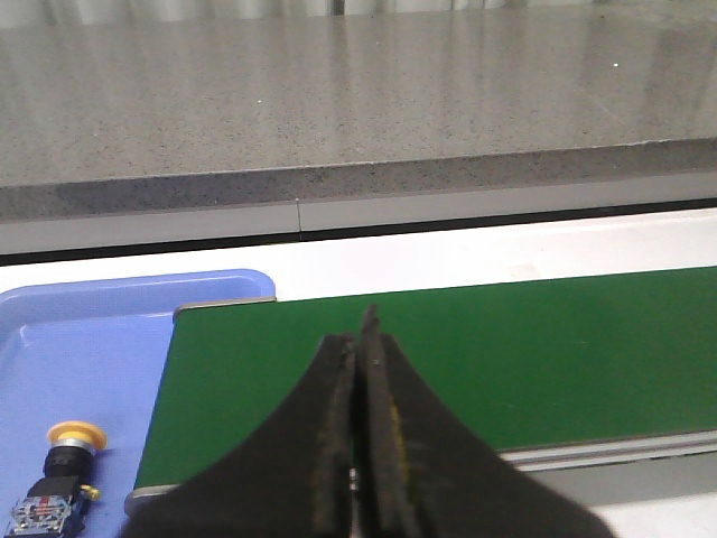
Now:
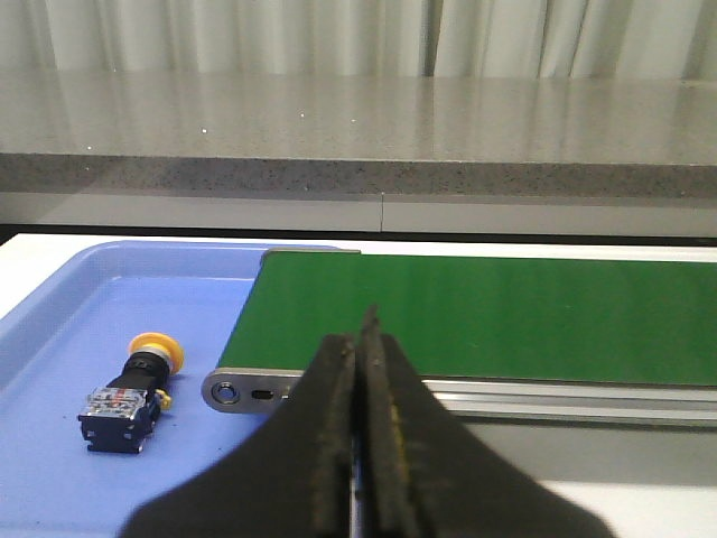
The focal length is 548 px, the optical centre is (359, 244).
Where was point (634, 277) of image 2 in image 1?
[536, 303]
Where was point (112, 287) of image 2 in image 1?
[20, 341]
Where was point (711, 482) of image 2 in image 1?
[601, 503]
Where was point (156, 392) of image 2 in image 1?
[81, 490]
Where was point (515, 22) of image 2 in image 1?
out of view
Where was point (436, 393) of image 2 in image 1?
hidden
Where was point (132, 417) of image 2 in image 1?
[61, 528]
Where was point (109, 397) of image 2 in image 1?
[33, 509]
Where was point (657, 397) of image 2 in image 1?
[550, 456]
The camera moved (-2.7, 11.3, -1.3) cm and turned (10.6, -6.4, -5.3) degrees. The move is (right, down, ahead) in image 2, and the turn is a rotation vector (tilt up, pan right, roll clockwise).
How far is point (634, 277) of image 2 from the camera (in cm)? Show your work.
Match in image 1: (536, 303)
Lens distortion: small
Without the rotation = (536, 303) rotated by (-10.6, 6.4, 5.3) degrees = (604, 435)
Shift in y = 435 - 277 = 158 px
Pixels from centre = 435 - 244 = 191 px
Depth = (focal length × move down - pixels from centre × move ahead) / shift = (548 × 11.3 - 191 × (-1.3)) / 158 = (6192.4 - (-248.3)) / 158 = 6440.7 / 158 = 40.8 cm
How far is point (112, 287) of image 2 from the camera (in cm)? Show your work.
Match in image 1: (20, 341)
Lens distortion: small
Without the rotation = (20, 341) rotated by (-10.6, 6.4, 5.3) degrees = (75, 411)
Shift in y = 411 - 287 = 124 px
Pixels from centre = 411 - 244 = 167 px
Depth = (focal length × move down - pixels from centre × move ahead) / shift = (548 × 11.3 - 167 × (-1.3)) / 124 = (6192.4 - (-217.1)) / 124 = 6409.5 / 124 = 51.7 cm
